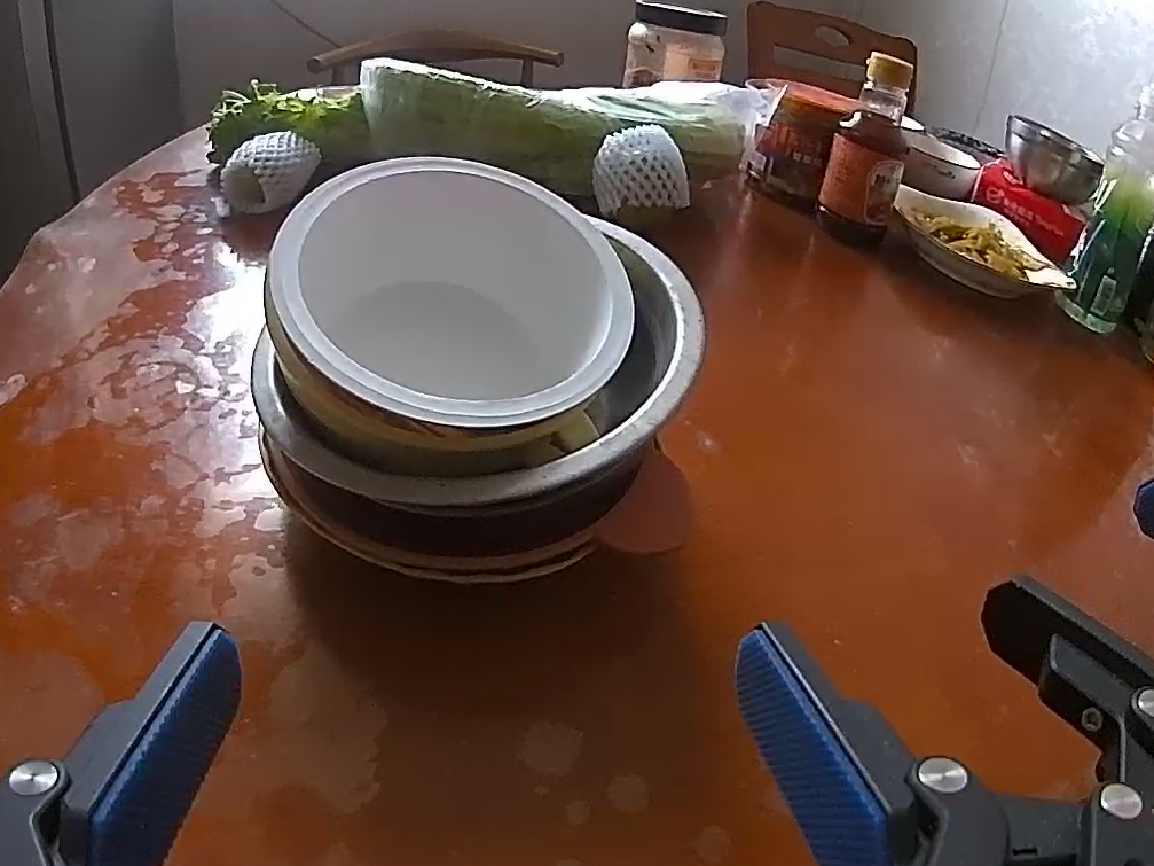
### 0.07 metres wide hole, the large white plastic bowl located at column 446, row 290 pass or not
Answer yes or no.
no

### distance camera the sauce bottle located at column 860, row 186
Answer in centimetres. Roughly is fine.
45

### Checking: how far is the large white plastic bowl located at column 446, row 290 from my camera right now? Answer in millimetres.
249

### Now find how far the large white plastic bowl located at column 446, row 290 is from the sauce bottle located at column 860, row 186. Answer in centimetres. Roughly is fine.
38

